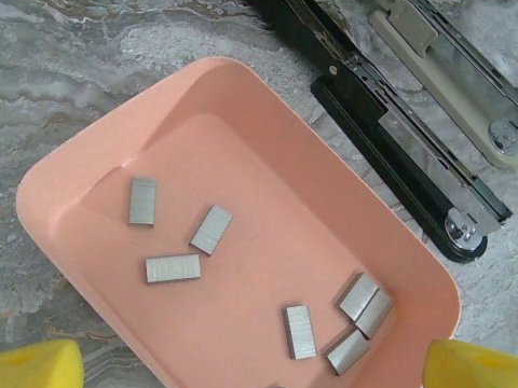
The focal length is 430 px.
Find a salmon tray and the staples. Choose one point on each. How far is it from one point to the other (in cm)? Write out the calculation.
Salmon tray: at (69, 194), depth ≈ 20.6 cm
Staples: at (173, 267), depth ≈ 20.8 cm
Offset across the image ≈ 6.2 cm
Depth offset = 20.8 − 20.6 = 0.2 cm
Distance = √(offset across the image² + depth offset²) = √(6.2² + 0.2²) = 6.2 cm
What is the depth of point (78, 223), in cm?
20.8
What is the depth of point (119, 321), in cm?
19.6
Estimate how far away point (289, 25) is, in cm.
27.2
